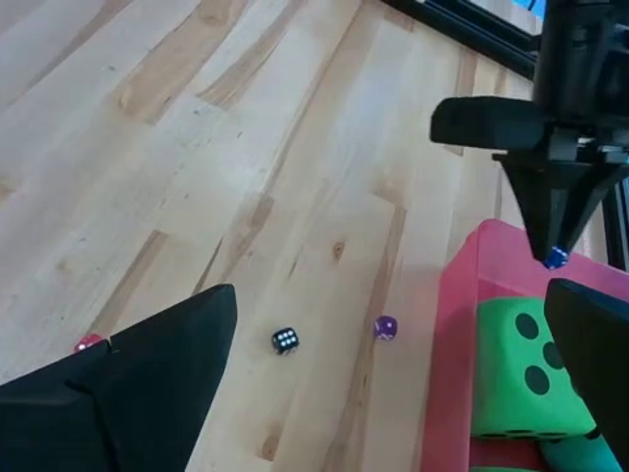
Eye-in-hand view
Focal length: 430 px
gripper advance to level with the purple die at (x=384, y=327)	0.17m
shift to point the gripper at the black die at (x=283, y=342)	left: 0.06m and down: 0.11m
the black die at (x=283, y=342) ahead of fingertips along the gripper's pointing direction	0.14m
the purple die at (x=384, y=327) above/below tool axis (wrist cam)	down: 0.12m
